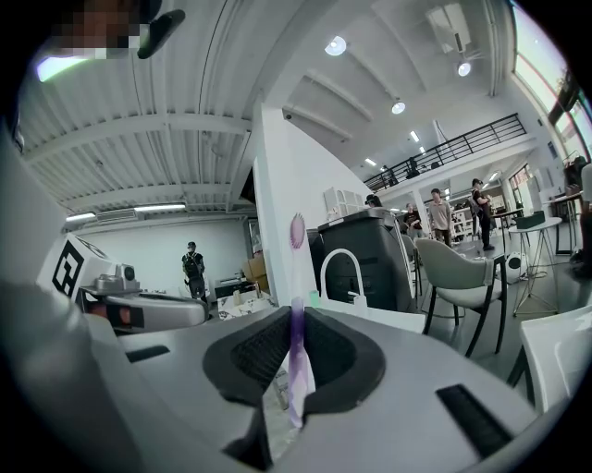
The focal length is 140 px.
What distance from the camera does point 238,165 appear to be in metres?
2.044

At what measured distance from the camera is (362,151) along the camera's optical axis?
5201 millimetres

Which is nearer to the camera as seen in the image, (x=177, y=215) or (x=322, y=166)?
(x=322, y=166)

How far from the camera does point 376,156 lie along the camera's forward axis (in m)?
5.227

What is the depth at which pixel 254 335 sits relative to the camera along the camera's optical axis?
0.210ft

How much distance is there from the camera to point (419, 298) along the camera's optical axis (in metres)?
1.262

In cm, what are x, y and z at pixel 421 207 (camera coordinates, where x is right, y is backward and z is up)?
(432.5, -388.4, 104.7)

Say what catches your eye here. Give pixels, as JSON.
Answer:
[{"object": "purple toothbrush", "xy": [296, 369]}]

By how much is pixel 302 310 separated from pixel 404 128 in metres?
6.664

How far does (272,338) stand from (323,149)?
138.14 inches

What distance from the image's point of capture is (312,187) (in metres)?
2.346

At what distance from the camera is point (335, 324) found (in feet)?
0.252

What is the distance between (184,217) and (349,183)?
442.4cm

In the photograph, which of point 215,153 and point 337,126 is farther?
point 337,126

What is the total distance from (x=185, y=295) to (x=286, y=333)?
4.319m

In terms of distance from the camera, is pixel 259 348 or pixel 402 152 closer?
pixel 259 348

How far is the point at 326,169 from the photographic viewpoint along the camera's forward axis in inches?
106.37

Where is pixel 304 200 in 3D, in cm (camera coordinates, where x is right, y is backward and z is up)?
(11.6, -217.7, 58.0)
